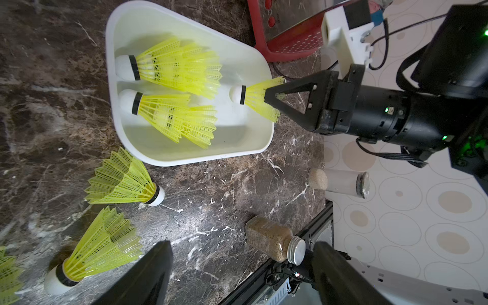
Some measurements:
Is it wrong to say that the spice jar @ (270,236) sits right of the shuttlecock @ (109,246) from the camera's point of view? no
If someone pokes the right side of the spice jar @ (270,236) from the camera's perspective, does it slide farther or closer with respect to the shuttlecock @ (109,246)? closer
